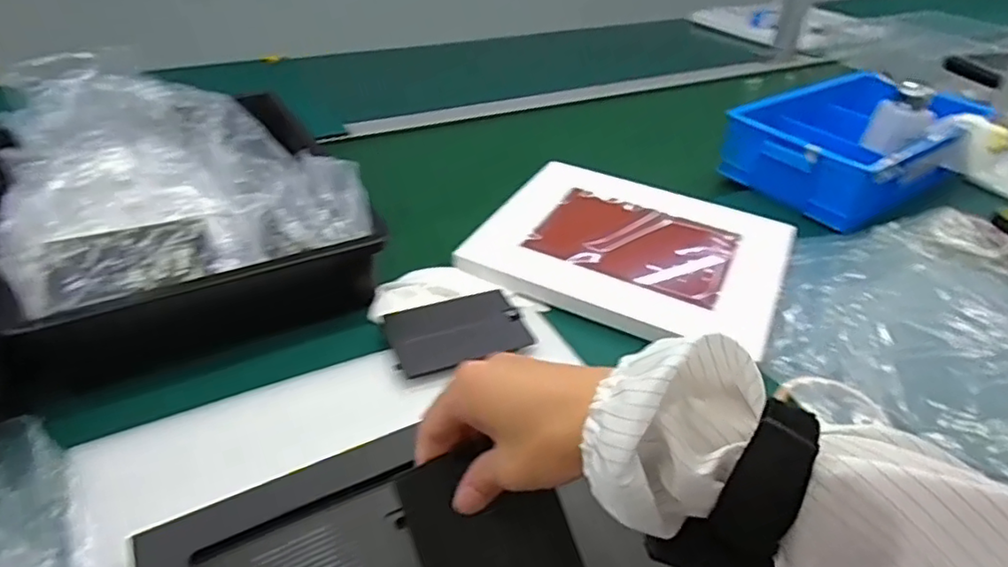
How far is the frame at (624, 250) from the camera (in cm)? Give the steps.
Edge pixels: (452, 252), (769, 336)
True size ~ 34.3 cm
Size in the image = sqrt((769 - 452)**2 + (336 - 252)**2) = 328 px
Focal length ~ 610 px
Distance from the camera = focal length * true size / size in the image = 610 * 34.3 / 328 = 63.8 cm
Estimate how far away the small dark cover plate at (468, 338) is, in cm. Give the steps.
Edge pixels: (390, 349), (520, 314)
True size ~ 11.7 cm
Size in the image = sqrt((520 - 390)**2 + (349 - 314)**2) = 135 px
Distance from the camera = focal length * true size / size in the image = 610 * 11.7 / 135 = 52.9 cm
